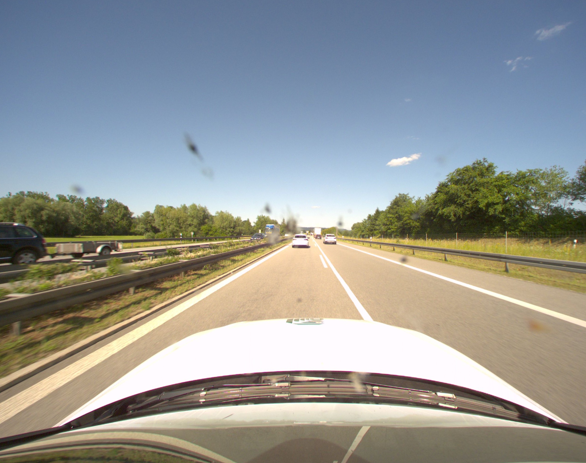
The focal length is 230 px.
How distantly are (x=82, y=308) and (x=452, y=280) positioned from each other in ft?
31.0

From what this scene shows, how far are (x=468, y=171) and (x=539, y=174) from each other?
38.4 feet

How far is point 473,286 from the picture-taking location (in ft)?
20.4

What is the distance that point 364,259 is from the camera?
42.6 ft

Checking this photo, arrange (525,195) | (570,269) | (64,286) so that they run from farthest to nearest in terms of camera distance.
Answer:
(525,195), (570,269), (64,286)

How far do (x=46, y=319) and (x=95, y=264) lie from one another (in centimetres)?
189

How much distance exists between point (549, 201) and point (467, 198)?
484 inches

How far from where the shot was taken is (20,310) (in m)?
3.03

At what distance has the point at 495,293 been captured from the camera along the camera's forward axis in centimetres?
556

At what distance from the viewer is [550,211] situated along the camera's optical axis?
30642mm

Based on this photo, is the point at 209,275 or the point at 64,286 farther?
the point at 209,275

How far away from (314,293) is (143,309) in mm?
3622

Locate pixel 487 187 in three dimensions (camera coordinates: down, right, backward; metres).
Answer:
(-7.89, 35.76, -40.41)

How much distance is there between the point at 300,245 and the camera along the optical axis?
843 inches

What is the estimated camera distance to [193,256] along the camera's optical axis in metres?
8.06

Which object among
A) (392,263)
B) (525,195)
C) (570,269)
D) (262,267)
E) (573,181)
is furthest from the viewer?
(525,195)

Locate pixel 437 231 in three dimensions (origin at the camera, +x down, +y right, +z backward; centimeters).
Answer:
(14, 3682, -5652)

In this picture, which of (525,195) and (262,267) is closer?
(262,267)

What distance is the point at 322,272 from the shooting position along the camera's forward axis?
868cm

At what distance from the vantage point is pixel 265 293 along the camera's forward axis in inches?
231

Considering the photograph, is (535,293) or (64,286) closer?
(64,286)

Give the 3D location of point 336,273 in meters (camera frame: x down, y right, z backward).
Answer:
(1.56, 1.65, -8.49)

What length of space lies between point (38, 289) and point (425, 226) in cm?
7292
